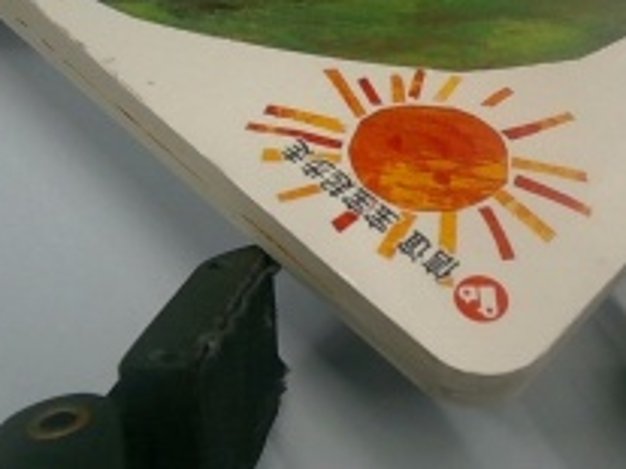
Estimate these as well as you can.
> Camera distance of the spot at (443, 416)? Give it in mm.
Around 102 millimeters
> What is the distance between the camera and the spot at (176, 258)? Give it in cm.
Around 12.7 centimeters
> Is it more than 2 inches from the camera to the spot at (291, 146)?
Yes
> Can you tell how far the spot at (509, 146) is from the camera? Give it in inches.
Around 3.6 inches
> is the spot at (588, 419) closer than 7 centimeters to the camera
No
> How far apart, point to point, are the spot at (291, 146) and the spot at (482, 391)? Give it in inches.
Around 1.7 inches
